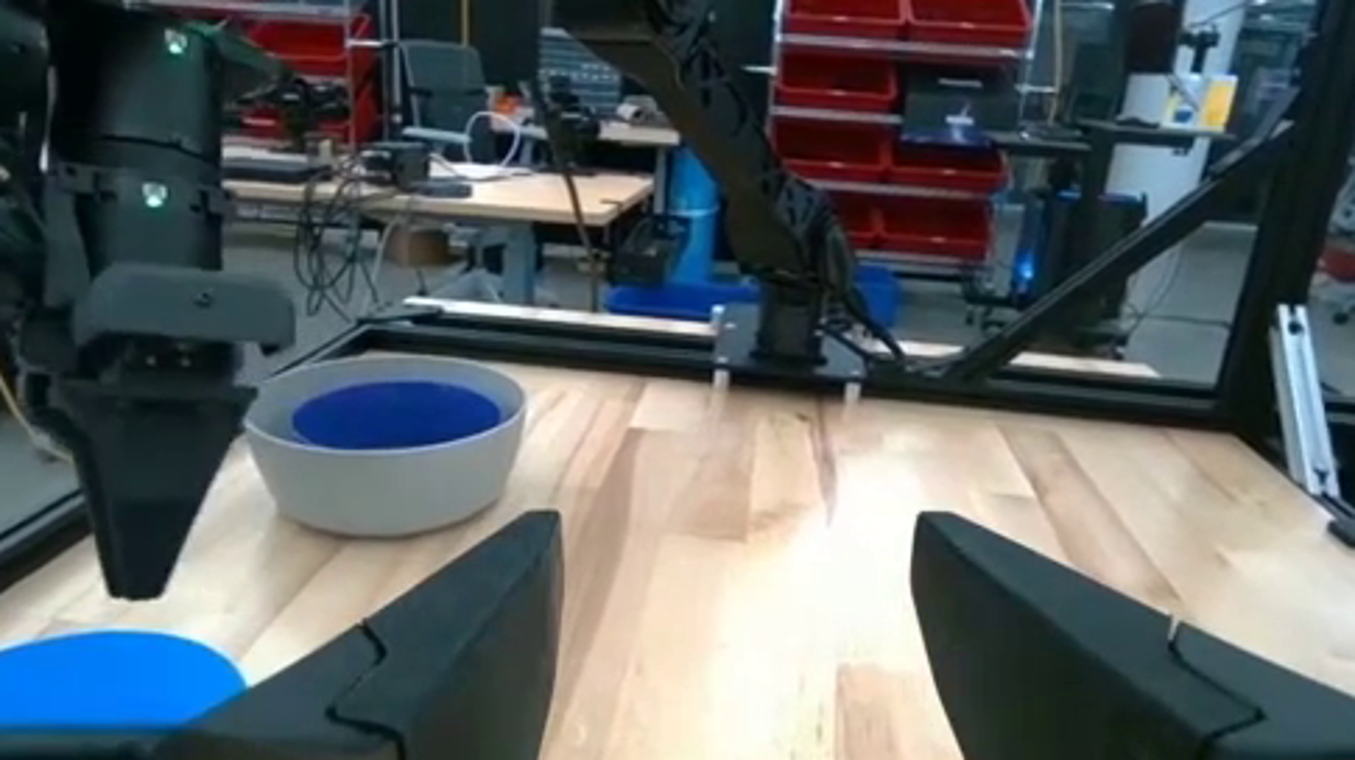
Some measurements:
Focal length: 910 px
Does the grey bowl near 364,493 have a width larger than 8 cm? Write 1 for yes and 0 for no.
1
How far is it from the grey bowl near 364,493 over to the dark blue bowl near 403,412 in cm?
About 10.4 cm.
